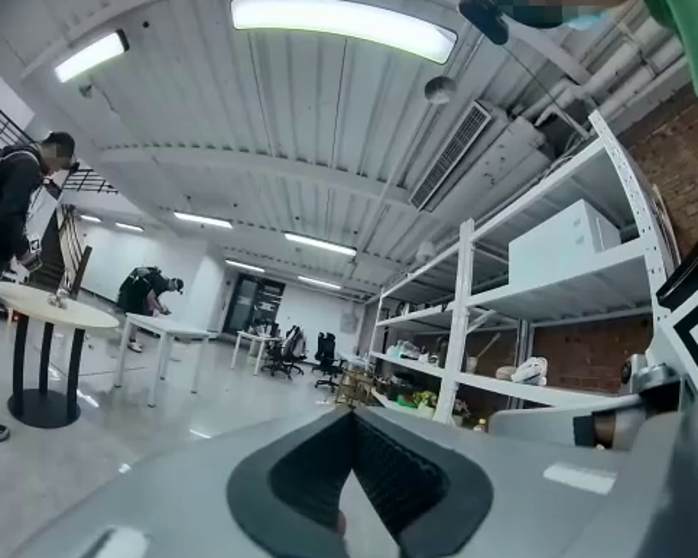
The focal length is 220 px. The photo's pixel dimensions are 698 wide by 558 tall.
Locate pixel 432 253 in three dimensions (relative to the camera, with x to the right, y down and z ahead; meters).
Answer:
(0.848, -0.266, 2.136)

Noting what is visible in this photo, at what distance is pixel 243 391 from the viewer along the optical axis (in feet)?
8.858

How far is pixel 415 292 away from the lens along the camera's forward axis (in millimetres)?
2652

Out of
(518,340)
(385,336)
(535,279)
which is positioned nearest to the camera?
(535,279)

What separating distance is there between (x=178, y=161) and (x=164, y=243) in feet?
11.463

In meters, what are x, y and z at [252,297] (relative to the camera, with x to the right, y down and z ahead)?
(-2.406, 0.421, 5.132)

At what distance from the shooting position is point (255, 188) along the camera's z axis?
3.023m

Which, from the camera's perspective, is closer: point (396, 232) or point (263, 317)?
point (396, 232)

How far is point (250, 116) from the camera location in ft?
6.006

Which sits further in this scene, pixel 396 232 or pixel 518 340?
pixel 396 232

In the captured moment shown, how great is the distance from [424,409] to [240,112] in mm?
3261

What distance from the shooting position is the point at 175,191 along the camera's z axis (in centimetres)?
322.9

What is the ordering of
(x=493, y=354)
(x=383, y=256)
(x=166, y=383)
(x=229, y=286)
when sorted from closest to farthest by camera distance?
(x=493, y=354)
(x=166, y=383)
(x=383, y=256)
(x=229, y=286)

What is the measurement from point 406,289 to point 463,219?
1040 millimetres

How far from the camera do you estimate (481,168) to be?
4.938ft

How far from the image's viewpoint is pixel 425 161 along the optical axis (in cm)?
203.9

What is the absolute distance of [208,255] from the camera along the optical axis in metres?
4.954

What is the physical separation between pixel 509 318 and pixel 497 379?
74.3cm

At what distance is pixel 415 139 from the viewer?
5.996 ft

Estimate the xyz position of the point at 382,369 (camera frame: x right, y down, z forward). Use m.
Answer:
(0.588, 1.579, 3.580)

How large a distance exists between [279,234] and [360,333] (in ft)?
9.758

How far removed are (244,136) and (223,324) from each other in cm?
433.8

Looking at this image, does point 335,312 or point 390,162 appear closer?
point 390,162
